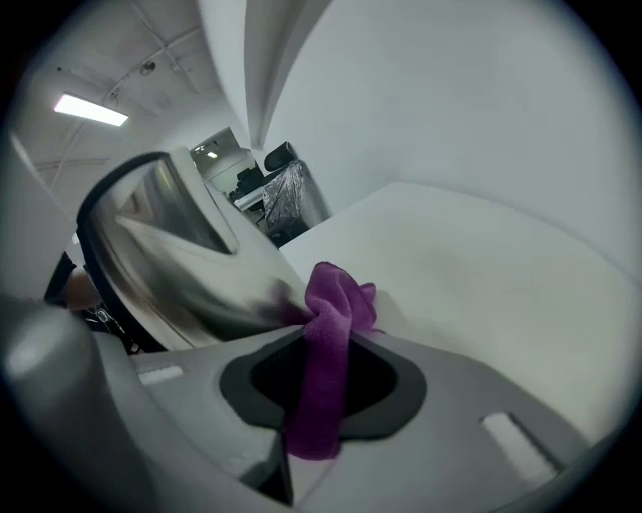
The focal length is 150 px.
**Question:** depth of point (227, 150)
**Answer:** That's 163.0 in.

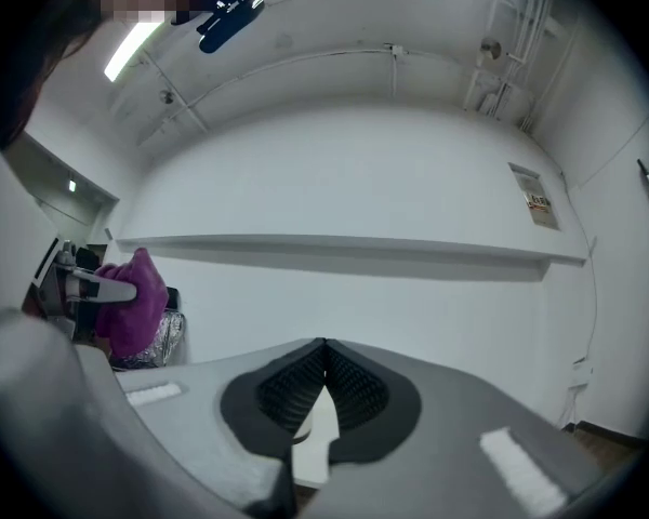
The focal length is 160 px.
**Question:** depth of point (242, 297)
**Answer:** That's 34.2 in.

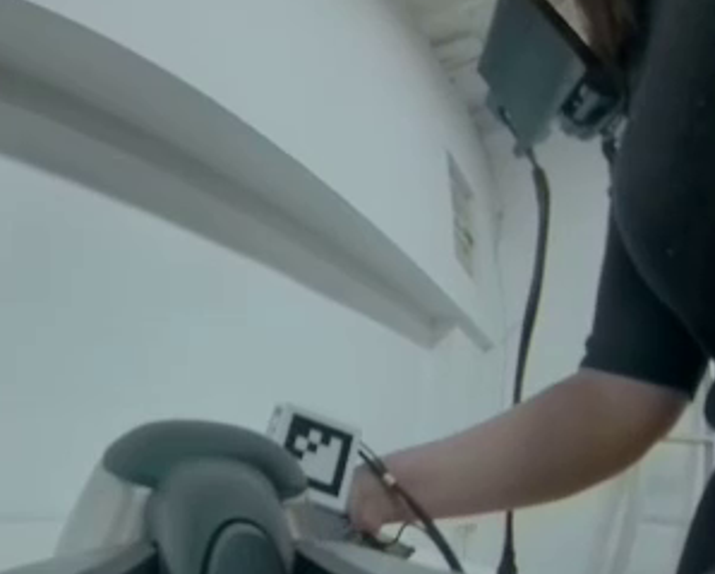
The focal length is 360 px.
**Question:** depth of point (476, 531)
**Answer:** That's 69.2 in.

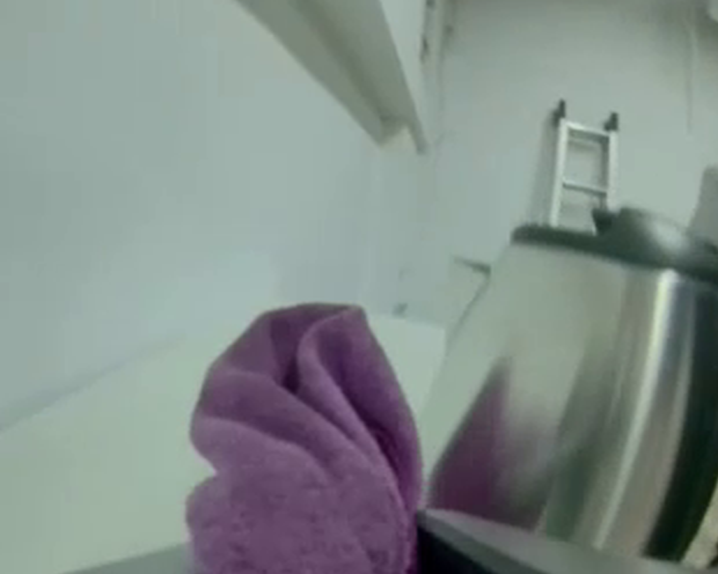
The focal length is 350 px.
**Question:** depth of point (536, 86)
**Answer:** That's 90.0 in.

